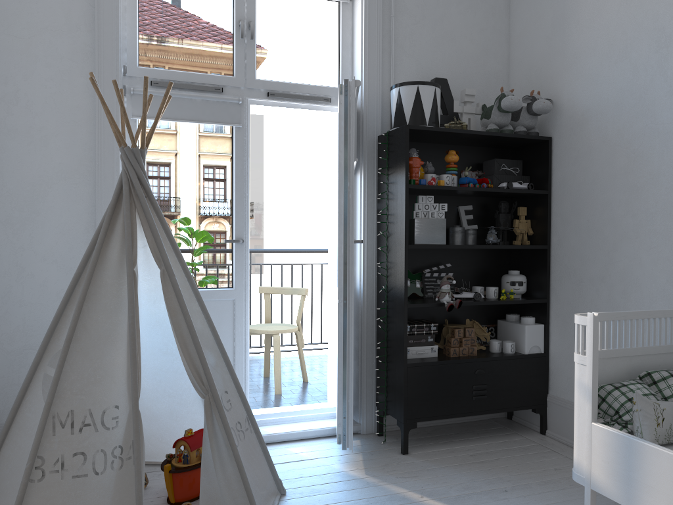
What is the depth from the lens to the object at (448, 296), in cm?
304.0
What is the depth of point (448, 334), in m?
3.290
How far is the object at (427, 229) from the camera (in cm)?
311.3
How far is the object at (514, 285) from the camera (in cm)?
337.3
